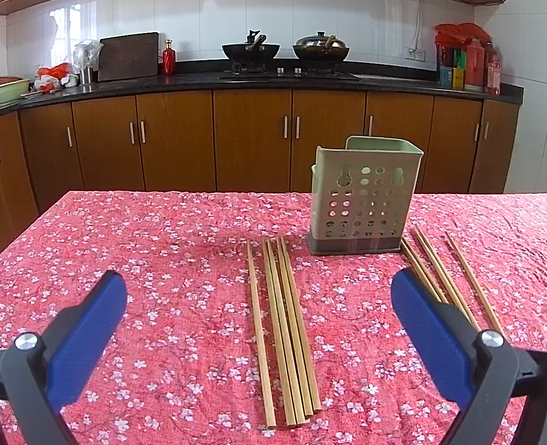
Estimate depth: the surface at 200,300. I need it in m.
Roughly 0.333m.
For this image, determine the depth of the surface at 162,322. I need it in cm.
Roughly 30.0cm.
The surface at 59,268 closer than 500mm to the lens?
Yes.
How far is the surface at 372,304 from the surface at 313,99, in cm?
Roughly 131.3cm.
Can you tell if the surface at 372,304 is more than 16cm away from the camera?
Yes.
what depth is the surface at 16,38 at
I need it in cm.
Roughly 150.2cm.
